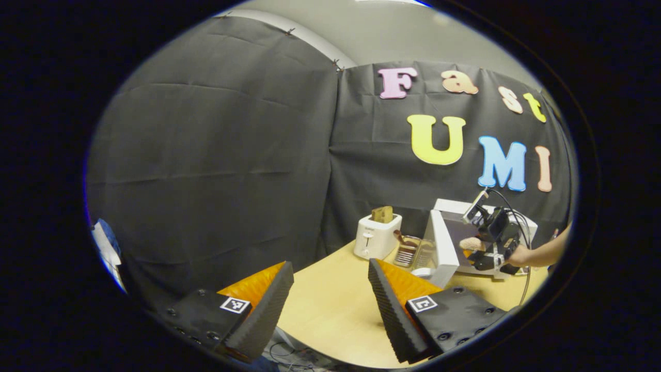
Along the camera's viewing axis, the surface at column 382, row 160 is 929 mm out.
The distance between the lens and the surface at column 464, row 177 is 697 mm.
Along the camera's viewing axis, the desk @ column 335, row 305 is 332 mm out.
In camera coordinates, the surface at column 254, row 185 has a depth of 668 mm.
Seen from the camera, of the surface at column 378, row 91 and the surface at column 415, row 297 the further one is the surface at column 378, row 91.
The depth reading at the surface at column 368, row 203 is 998 mm.
